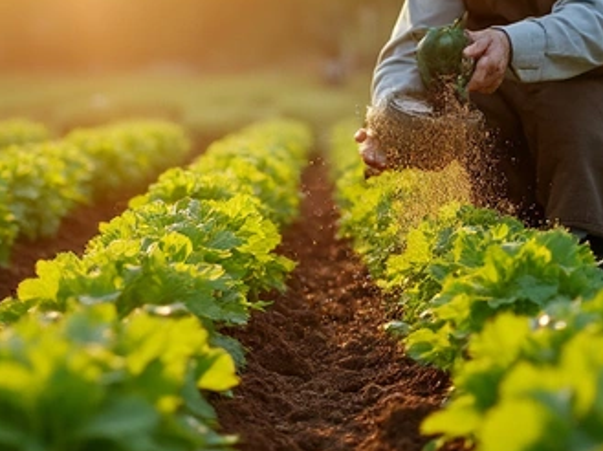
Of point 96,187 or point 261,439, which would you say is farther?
point 96,187

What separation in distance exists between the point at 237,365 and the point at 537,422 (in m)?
2.73

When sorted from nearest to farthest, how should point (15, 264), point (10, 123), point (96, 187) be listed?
point (15, 264) → point (96, 187) → point (10, 123)

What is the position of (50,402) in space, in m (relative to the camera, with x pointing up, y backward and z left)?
(-0.40, -3.30, 0.57)

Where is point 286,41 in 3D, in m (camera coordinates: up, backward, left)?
(7.41, -57.65, 0.59)

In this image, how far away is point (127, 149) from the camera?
1474 cm

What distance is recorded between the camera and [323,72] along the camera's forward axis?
138 feet

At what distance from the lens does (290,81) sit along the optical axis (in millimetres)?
43300

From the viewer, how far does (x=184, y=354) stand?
365 centimetres

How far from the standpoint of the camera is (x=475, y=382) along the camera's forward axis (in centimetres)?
370

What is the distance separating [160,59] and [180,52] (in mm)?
828

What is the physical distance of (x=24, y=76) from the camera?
4911cm

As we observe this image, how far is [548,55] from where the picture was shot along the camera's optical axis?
228 inches

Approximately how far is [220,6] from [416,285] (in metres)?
51.3

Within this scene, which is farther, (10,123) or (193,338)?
(10,123)

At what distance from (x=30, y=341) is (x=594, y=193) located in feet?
11.0

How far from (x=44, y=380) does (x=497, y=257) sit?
189 cm

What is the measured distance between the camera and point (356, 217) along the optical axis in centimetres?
906

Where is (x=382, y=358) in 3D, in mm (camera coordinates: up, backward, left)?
(-604, -6537, -367)

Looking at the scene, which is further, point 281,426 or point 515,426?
point 281,426

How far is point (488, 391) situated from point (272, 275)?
3831mm

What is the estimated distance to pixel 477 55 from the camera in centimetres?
577

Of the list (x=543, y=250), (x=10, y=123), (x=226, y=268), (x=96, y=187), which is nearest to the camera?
(x=543, y=250)
